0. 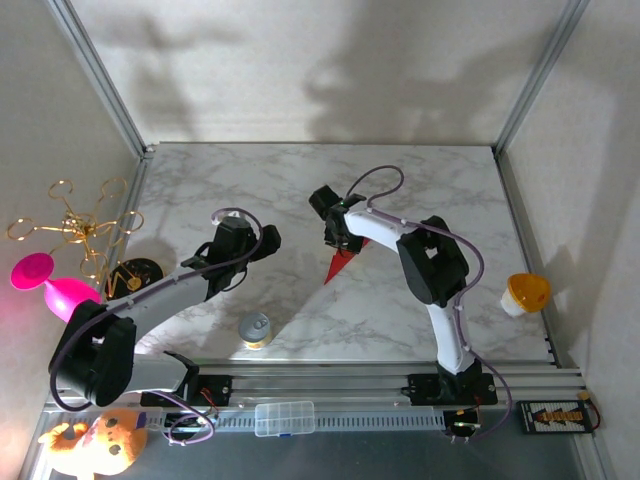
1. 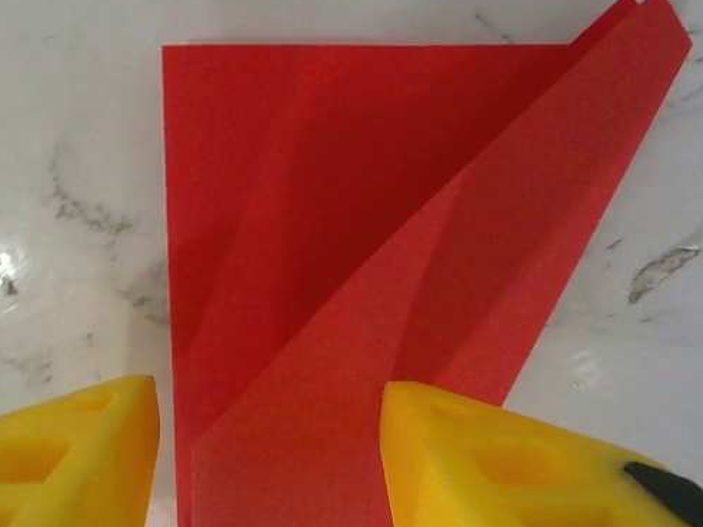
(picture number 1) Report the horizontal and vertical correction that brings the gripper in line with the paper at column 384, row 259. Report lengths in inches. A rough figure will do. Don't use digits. One inch to the right and one inch up.
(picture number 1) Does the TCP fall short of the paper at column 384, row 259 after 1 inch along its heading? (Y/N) N.
